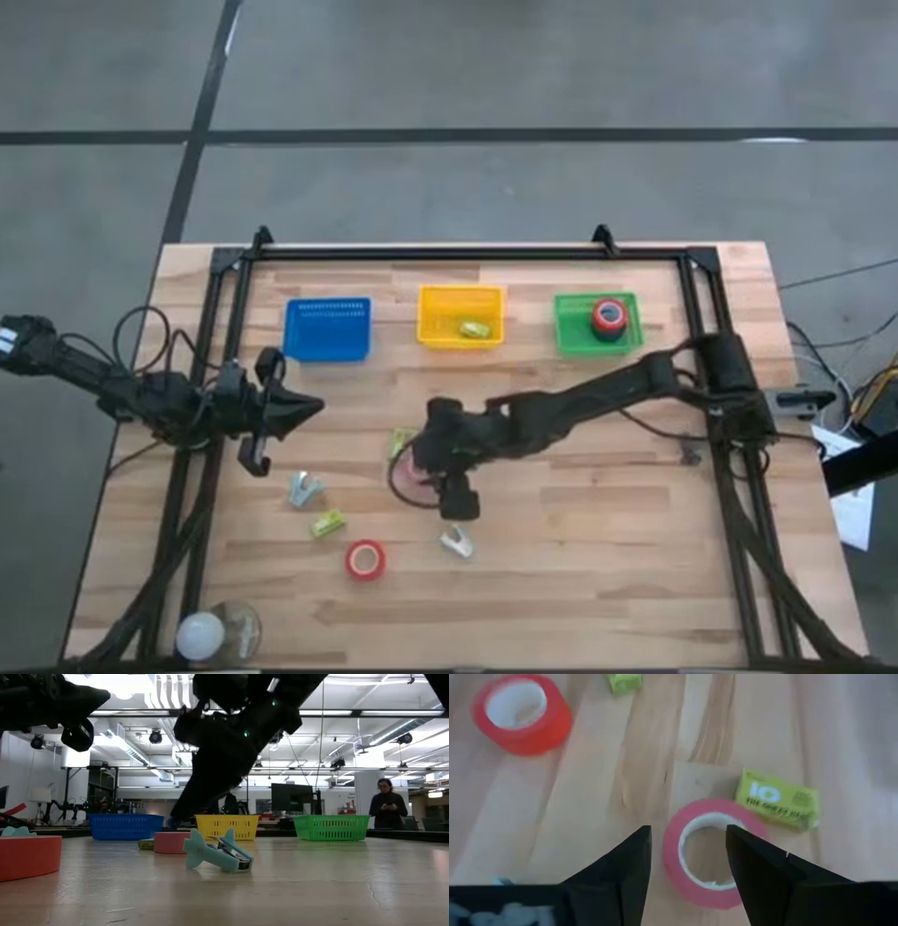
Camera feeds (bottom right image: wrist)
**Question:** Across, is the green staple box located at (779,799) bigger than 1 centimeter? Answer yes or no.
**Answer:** Yes.

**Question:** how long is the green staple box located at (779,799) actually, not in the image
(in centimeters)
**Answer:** 5.3 centimeters.

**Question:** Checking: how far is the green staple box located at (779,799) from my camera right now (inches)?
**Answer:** 5.8 inches.

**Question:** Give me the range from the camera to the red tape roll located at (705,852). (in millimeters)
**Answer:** 150 millimeters.

